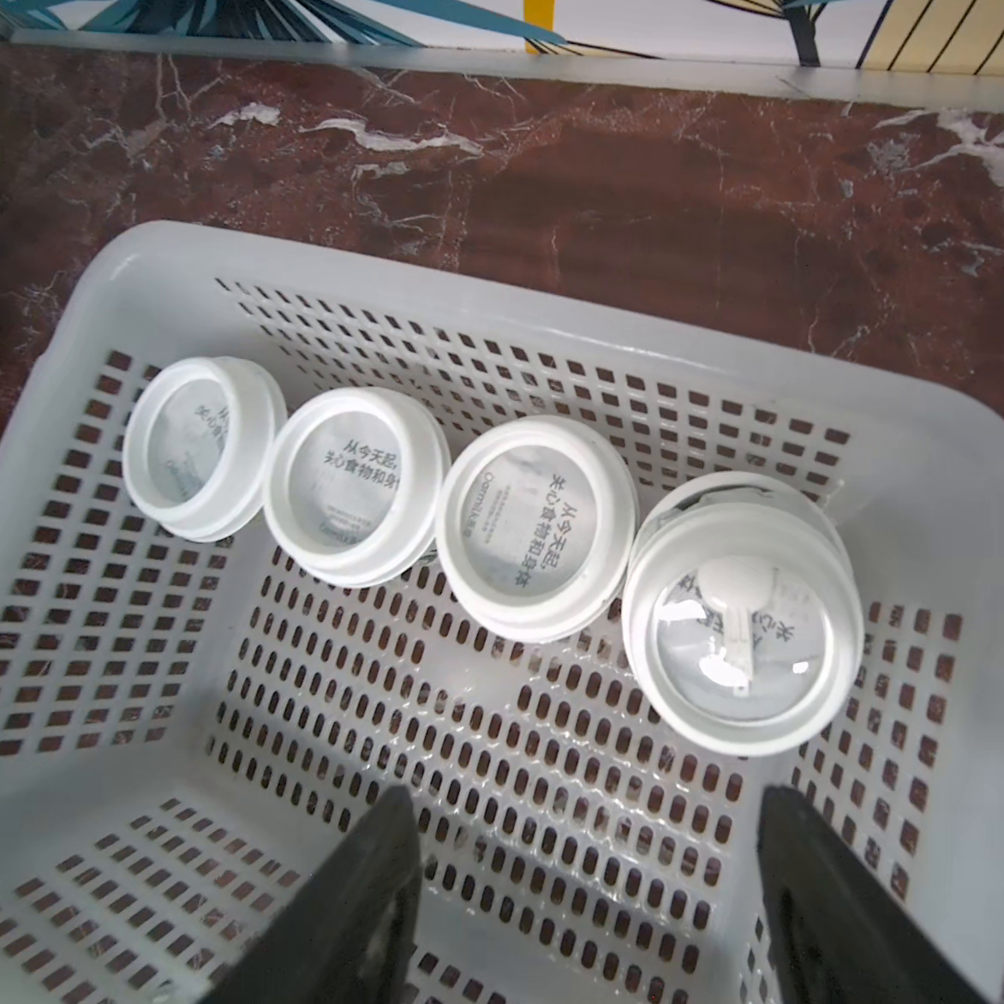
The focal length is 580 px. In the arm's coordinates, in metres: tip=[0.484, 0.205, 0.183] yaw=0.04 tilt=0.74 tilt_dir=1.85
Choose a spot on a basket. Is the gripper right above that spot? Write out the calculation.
Basket: pixel (160, 712)
Where the gripper would land: (665, 710)
Offset right in the image ≈ -0.249 m
Offset up in the image ≈ -0.007 m
Image right, in the arm's axes = (cos(yaw), sin(yaw)) = (cos(0.04), sin(0.04)) = (0.999, 0.040)
Image up, in the arm's axes = (-sin(yaw), cos(yaw)) = (-0.040, 0.999)
Move = offset right × image right + offset up × image up = -0.249 × (0.999, 0.040) + (-0.007) × (-0.040, 0.999) = (-0.248, -0.017) m
Goal = tip + move = (0.484, 0.205) + (-0.248, -0.017) = (0.236, 0.188) m
Length of the move = √((-0.248)² + (-0.017)²) = 0.249 m
Lined up (within 0.02 m)? 0.249 ≥ 0.02, so no
